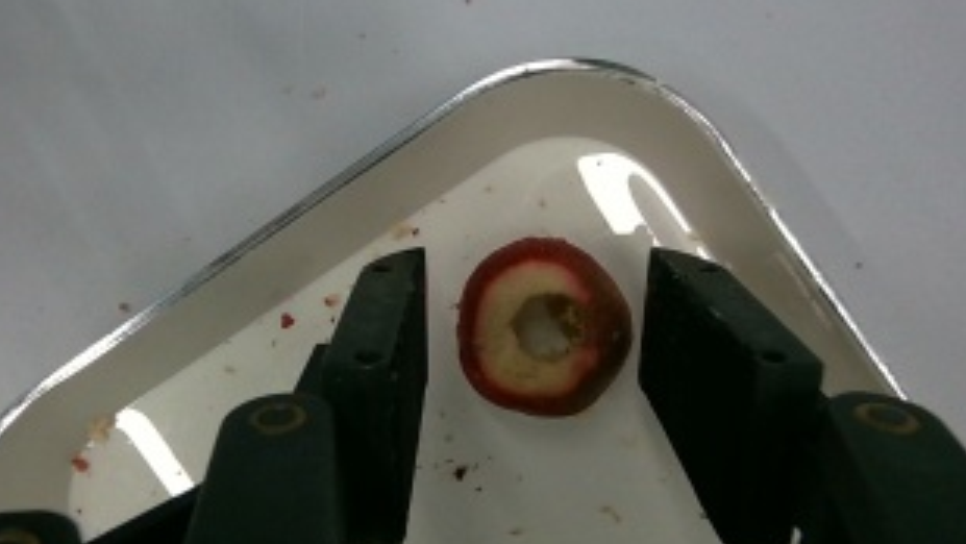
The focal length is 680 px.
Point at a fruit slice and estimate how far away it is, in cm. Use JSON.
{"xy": [545, 311], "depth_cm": 10.8}
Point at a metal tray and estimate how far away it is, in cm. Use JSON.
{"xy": [564, 542], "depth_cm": 12.1}
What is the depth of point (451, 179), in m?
0.126
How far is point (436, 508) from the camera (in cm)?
12.4
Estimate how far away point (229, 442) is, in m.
0.064
